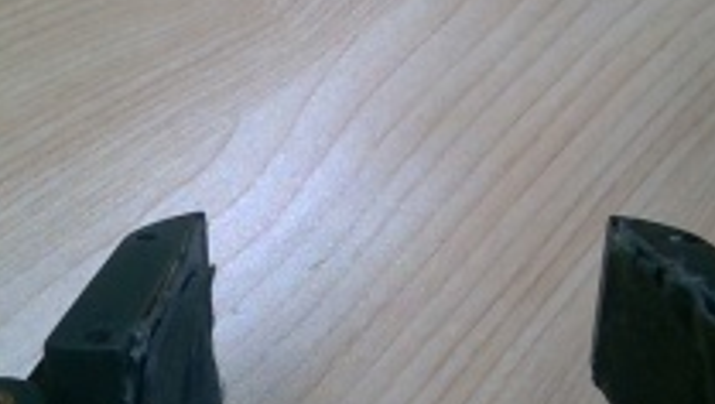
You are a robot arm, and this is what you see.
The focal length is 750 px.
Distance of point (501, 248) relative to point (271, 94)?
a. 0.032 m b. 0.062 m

b.

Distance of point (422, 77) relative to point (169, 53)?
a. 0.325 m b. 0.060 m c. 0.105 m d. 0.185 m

b.

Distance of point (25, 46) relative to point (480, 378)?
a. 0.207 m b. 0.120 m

b.

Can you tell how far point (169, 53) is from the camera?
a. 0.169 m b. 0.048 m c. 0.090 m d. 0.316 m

a.

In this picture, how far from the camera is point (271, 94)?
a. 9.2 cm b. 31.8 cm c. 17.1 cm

c.

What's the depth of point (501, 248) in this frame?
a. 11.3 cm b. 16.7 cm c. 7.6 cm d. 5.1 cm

b.

